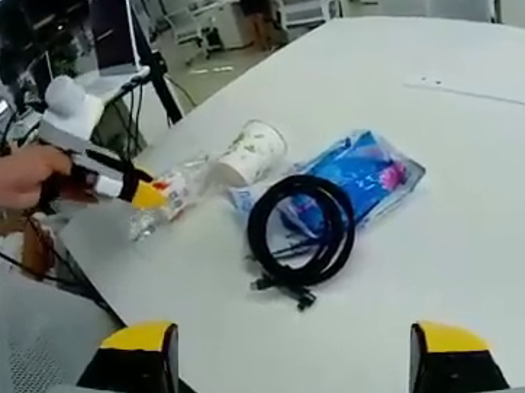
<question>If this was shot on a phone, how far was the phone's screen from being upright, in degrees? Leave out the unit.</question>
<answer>39</answer>
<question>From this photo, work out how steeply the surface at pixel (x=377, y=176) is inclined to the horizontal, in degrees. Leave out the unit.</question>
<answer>20</answer>
